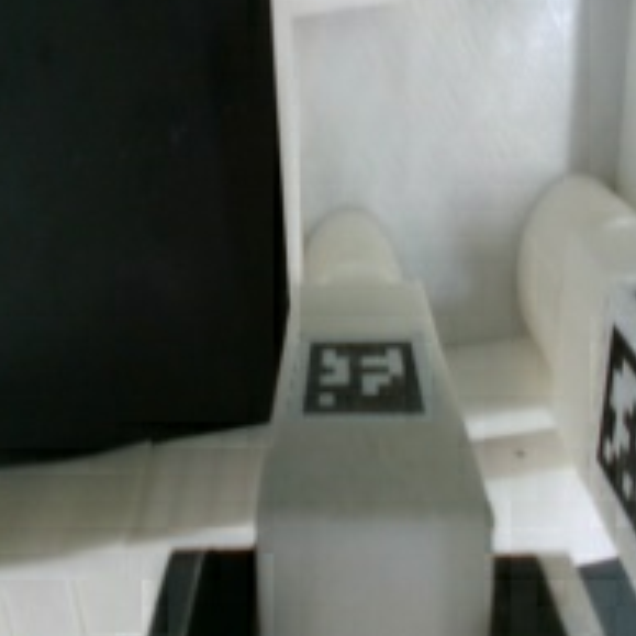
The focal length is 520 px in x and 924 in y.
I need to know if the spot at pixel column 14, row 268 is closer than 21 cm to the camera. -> Yes
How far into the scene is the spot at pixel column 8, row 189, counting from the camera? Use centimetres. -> I'd say 15.1 cm.
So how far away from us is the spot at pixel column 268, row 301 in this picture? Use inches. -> It's 6.4 in away.
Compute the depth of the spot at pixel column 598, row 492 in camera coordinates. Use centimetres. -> The spot at pixel column 598, row 492 sits about 11.9 cm away.
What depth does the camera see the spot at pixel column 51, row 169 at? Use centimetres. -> 15.0 cm, roughly.
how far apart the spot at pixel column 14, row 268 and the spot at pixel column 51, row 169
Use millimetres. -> Just about 22 mm.
